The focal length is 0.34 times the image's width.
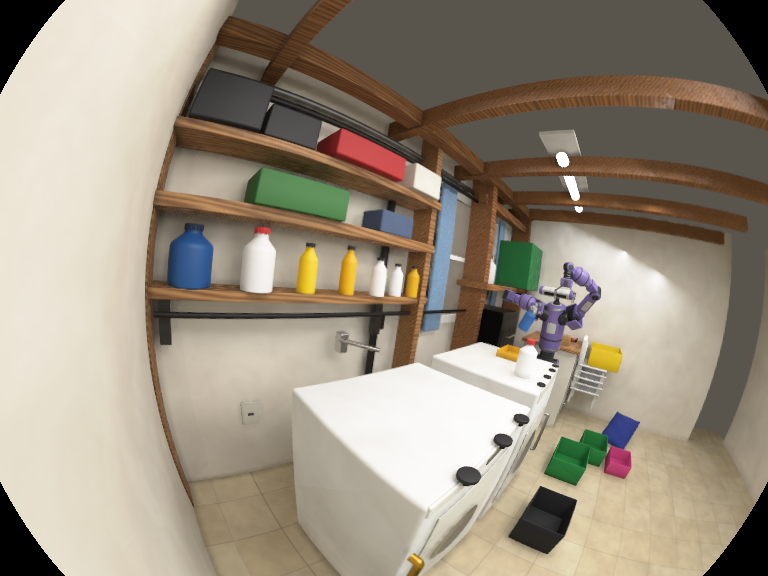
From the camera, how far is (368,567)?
22.08 inches

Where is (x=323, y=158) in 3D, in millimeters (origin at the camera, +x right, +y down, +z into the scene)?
(-298, -637, 1143)

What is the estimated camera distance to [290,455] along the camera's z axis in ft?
5.097

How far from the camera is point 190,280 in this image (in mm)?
872

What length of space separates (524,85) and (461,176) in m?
1.321

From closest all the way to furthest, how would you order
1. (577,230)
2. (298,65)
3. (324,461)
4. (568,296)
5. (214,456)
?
1. (324,461)
2. (298,65)
3. (214,456)
4. (568,296)
5. (577,230)

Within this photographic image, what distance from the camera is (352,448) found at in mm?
646

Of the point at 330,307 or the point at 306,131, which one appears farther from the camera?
the point at 330,307

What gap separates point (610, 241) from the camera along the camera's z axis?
2.411m

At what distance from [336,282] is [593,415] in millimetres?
3656

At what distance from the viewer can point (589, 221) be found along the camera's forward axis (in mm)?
2466

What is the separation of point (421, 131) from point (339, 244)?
95.8 cm

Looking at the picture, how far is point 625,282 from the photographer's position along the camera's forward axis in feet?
7.408

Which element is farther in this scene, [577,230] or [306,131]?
[577,230]

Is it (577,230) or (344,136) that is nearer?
(344,136)

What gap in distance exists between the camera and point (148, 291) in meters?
0.752

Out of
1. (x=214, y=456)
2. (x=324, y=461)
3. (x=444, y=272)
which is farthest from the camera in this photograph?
(x=444, y=272)

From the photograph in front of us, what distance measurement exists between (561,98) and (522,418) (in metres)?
1.468

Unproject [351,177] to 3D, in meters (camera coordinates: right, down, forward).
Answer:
(-0.181, -0.614, 1.344)

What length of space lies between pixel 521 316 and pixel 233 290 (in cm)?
355.6

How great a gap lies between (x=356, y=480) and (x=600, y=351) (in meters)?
2.953

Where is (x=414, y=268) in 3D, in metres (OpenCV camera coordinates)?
(0.215, -0.137, 1.815)

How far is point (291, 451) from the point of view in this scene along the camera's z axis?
5.108 ft
